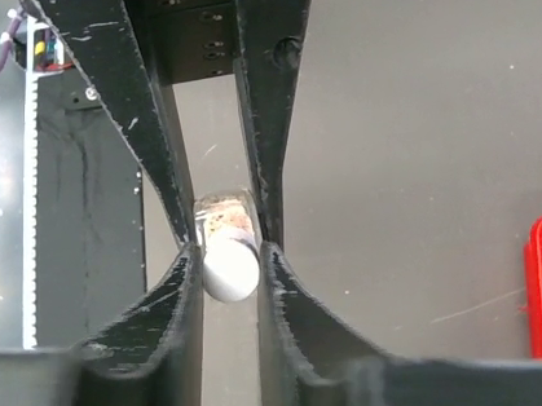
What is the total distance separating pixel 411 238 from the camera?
0.478 meters

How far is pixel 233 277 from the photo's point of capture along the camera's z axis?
5.89 inches

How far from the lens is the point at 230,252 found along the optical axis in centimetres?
14.9

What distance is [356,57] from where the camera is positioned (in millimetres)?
515

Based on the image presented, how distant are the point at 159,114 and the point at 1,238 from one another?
1.482ft

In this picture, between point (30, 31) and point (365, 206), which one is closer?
point (365, 206)

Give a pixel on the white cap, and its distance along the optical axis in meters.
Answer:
[230, 268], 0.149 meters

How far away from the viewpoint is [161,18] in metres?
0.152

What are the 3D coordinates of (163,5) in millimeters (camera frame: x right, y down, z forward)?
(-32, -58, 146)

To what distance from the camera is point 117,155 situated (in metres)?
0.519

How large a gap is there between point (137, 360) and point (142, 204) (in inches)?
17.91

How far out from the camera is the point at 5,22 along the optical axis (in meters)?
0.565

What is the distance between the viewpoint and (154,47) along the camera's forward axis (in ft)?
0.543

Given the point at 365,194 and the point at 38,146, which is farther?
the point at 38,146

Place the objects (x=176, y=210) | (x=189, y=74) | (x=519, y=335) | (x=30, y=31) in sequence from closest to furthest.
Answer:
(x=176, y=210) < (x=189, y=74) < (x=519, y=335) < (x=30, y=31)

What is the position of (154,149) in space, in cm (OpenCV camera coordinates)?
(-3.5, -1.6, 15.0)
